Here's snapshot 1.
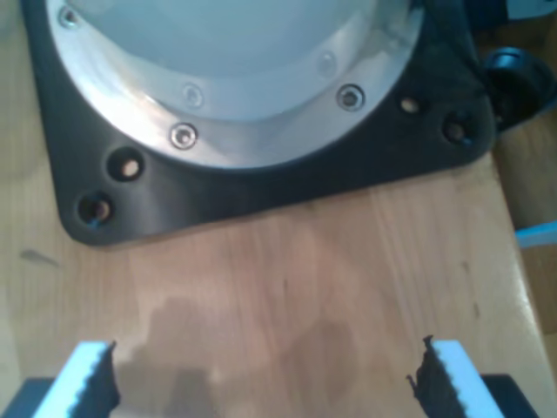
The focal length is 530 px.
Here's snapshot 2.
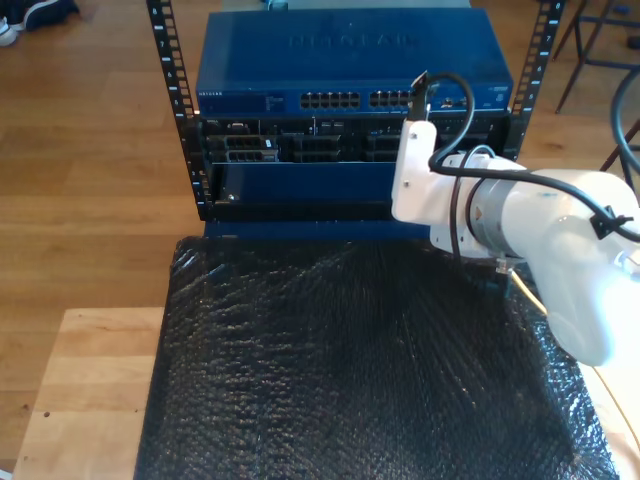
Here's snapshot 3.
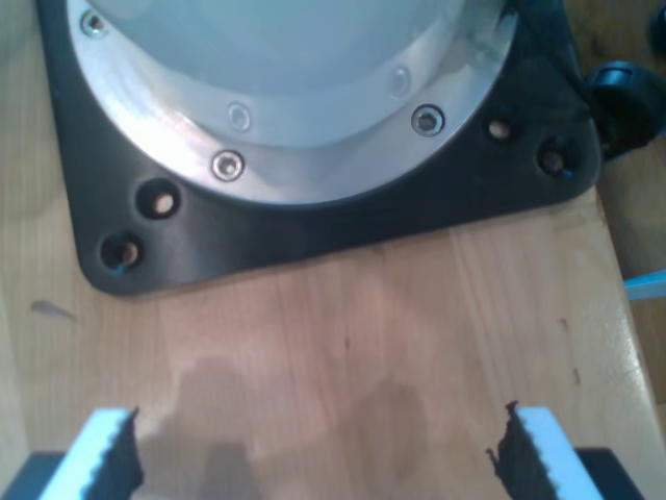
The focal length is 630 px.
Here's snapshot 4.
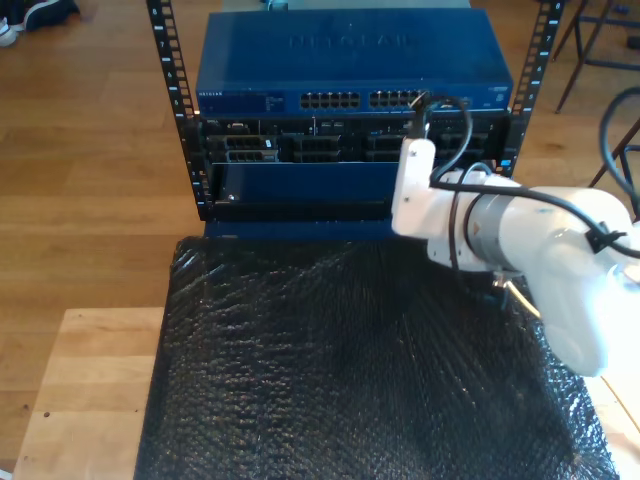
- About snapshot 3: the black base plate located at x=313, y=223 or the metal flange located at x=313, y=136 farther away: the black base plate
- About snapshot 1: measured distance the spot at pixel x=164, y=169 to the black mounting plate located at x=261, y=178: 0.03 metres
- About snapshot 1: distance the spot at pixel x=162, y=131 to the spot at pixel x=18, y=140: 0.06 metres
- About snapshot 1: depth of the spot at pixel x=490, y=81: 0.17 metres
